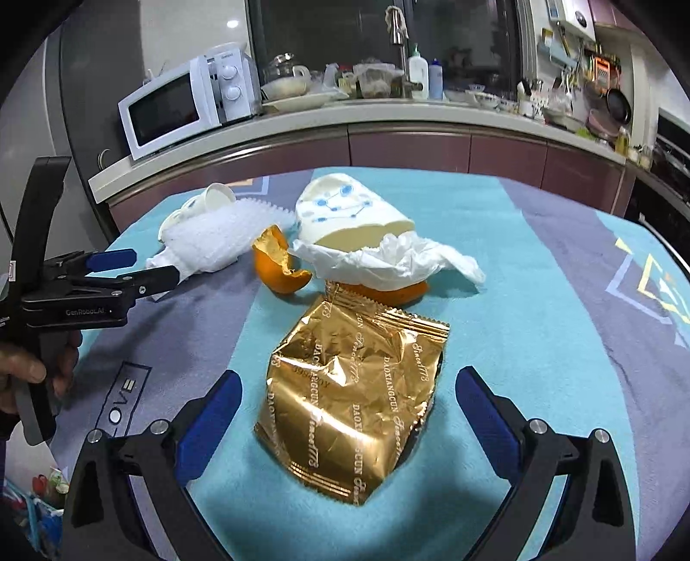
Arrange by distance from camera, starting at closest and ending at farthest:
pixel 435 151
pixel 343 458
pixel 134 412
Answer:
pixel 343 458
pixel 134 412
pixel 435 151

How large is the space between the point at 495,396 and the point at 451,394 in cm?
3.9

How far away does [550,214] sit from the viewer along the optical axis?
0.236m

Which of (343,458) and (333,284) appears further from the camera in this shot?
(333,284)

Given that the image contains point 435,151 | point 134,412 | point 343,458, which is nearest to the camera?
point 343,458

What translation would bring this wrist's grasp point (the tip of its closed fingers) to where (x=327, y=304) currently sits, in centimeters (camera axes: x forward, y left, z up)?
(0.2, 1.1, 3.4)

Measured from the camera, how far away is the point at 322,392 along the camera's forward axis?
102 mm

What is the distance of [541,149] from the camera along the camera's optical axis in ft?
1.974

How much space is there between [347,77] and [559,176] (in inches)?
36.70

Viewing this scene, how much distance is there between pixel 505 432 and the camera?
0.065 m

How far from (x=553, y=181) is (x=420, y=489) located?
3.540ft

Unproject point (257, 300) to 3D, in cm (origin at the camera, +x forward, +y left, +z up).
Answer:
(17.3, 6.1, -0.1)

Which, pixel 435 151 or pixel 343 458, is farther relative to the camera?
pixel 435 151

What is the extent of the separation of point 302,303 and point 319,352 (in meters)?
0.058

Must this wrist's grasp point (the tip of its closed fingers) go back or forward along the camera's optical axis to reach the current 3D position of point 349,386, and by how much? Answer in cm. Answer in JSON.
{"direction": "back", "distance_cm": 2.2}

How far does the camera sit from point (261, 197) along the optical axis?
1.004 ft

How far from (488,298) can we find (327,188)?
0.495ft

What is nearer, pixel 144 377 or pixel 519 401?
pixel 519 401

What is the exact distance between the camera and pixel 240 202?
0.766ft

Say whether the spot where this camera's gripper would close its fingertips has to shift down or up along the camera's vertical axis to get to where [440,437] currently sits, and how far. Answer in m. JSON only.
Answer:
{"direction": "down", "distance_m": 0.026}

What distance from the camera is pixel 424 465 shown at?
93 millimetres

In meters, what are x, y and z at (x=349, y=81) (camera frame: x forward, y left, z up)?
(0.829, -0.009, 0.900)

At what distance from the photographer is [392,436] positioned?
9.3 centimetres

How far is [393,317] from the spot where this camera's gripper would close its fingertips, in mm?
35

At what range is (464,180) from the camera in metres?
0.296

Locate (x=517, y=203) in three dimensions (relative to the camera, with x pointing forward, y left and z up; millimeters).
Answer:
(252, -202, 112)

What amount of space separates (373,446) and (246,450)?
60 millimetres
